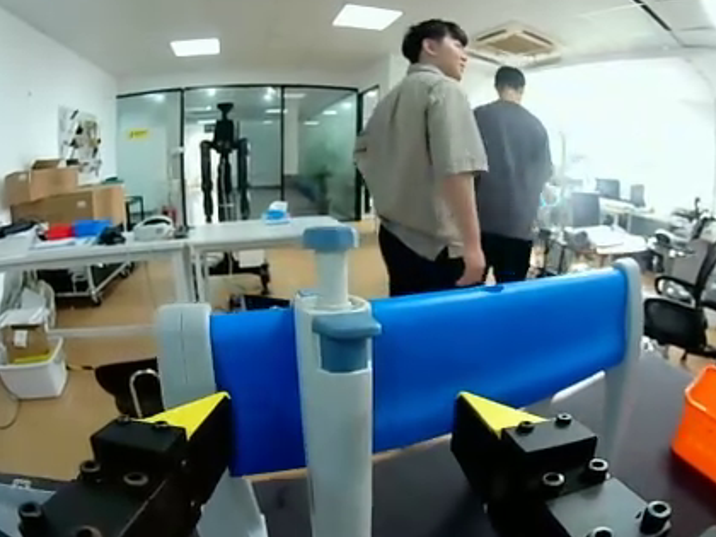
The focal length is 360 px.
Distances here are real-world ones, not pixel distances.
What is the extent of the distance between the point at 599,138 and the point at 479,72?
2018 millimetres

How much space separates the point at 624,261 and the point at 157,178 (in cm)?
585.1

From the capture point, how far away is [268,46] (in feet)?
12.70

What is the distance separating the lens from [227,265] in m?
2.94

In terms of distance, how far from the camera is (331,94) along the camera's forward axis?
540.3cm

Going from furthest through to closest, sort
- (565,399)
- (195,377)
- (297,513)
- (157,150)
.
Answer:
1. (157,150)
2. (565,399)
3. (297,513)
4. (195,377)

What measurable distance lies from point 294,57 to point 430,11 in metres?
2.31

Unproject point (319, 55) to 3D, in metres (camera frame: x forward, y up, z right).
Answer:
(4.361, 2.940, -0.500)

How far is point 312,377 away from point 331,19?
3.99 meters

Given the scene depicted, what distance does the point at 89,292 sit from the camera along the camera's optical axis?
7.564 feet

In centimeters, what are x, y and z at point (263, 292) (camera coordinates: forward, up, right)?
(294.9, -20.1, -78.6)

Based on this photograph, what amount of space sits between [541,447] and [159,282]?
3.51 meters

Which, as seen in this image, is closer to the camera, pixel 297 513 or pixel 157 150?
pixel 297 513

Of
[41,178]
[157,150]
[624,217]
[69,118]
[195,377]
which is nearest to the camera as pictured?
[195,377]

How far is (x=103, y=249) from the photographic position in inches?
50.57

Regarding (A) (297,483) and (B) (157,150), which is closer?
(A) (297,483)

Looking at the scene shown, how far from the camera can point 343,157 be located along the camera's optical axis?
579.6 centimetres

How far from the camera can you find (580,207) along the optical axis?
186.7cm

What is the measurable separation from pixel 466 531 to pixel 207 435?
320mm

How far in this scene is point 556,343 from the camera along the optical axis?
0.18 m

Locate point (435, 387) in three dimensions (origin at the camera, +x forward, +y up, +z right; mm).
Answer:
(155, -54, 35)

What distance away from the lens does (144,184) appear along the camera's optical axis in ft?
15.76

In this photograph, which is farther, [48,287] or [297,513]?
[48,287]
